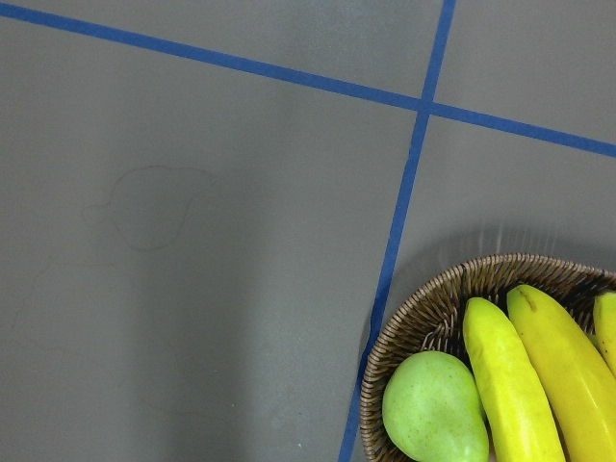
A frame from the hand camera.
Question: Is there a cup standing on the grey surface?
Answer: No, there is no cup.

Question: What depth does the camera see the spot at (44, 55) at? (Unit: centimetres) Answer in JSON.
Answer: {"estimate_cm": 35.0}

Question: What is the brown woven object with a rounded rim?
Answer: It is a wicker basket.

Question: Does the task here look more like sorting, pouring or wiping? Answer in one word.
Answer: Sorting

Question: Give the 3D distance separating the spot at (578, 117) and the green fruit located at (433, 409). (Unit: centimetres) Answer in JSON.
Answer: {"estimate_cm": 26.0}

